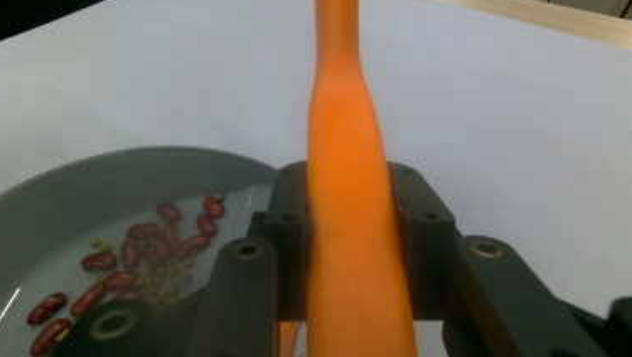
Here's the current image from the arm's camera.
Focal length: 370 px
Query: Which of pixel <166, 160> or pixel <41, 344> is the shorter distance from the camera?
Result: pixel <41, 344>
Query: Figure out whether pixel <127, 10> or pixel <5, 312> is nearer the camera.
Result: pixel <5, 312>
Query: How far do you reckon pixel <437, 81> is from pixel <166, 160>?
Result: around 192 mm
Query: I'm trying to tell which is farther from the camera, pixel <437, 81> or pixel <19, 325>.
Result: pixel <437, 81>
